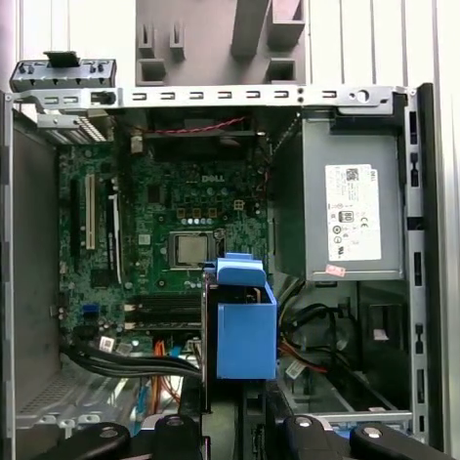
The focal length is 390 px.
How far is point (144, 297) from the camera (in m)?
0.441
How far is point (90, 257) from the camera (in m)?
0.445
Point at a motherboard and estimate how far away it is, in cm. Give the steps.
Position in the image: (145, 220)
Endpoints: (60, 242), (268, 242)
Span in the image = 268 - 60 = 208 px
Real span ≈ 24.1 cm
Depth = focal length · real span / span in the image = 390 · 24.1 / 208 = 45.2 cm
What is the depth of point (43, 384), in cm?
39.5
